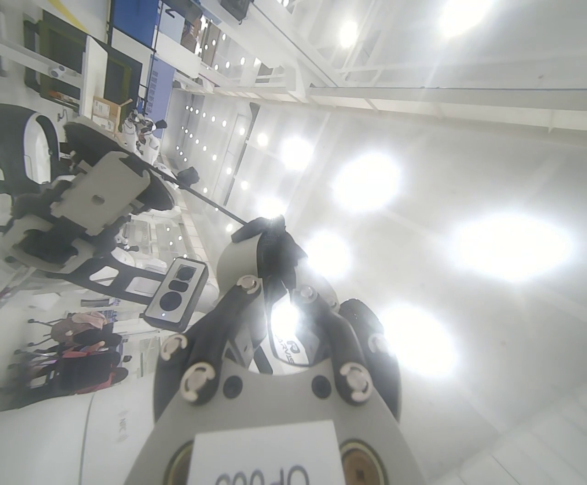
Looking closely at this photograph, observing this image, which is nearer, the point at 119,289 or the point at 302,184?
the point at 119,289

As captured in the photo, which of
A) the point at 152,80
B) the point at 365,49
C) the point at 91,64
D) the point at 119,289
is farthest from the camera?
the point at 152,80

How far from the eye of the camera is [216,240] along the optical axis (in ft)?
19.837

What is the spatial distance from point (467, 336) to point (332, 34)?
5604 millimetres

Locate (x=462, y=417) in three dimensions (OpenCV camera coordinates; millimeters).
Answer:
(2151, 2107, 2448)

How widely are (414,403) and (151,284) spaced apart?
3.973m

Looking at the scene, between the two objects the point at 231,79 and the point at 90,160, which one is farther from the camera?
the point at 231,79

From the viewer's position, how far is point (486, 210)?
242.8 cm

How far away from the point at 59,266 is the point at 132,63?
3.364 metres

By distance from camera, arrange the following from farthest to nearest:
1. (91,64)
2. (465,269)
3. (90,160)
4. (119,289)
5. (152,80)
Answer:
(152,80), (465,269), (91,64), (119,289), (90,160)

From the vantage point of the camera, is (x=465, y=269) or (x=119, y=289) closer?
(x=119, y=289)

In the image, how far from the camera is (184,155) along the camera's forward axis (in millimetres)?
6894

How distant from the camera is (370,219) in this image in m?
3.534

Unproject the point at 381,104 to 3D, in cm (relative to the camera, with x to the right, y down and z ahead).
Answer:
(167.2, -229.6, 344.2)

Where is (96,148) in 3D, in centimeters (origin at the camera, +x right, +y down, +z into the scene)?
(-9.6, -4.8, 10.5)

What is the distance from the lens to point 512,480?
6.666 feet

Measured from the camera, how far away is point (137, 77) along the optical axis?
239.5cm

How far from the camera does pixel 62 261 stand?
12.0 centimetres

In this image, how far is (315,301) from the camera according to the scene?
8.5cm

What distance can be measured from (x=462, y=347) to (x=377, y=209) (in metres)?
2.150

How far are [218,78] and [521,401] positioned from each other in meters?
8.466

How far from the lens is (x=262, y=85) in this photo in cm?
525.0

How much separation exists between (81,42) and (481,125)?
4646 millimetres
